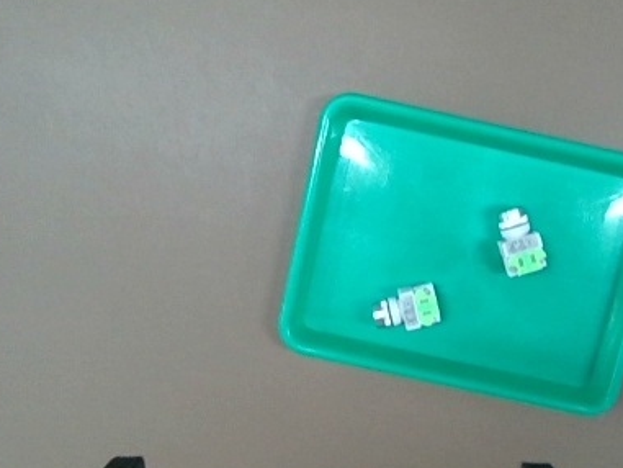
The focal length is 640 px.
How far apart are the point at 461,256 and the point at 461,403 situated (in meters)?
0.15

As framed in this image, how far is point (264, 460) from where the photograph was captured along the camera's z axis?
657 millimetres

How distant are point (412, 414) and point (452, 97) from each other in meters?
0.32

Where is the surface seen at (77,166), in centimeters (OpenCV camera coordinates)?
(-23.0, -6.7, 65.5)

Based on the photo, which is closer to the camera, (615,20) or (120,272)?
(615,20)

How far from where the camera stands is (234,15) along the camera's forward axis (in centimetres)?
62.5

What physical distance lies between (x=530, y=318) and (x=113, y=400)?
435mm

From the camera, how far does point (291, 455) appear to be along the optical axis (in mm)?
653

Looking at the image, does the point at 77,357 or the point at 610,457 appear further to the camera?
the point at 77,357

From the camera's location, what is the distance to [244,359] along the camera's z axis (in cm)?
65.1

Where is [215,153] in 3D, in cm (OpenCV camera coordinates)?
(-9.3, -7.9, 63.8)

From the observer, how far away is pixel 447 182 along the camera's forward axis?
61.2 centimetres

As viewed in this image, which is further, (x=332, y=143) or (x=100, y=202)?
(x=100, y=202)

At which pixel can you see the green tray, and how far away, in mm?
(319, 238), 630 mm

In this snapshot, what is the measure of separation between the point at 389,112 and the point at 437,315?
0.648 ft

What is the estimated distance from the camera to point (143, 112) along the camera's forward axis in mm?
643

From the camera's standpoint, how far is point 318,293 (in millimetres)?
637

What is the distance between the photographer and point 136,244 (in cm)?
65.5
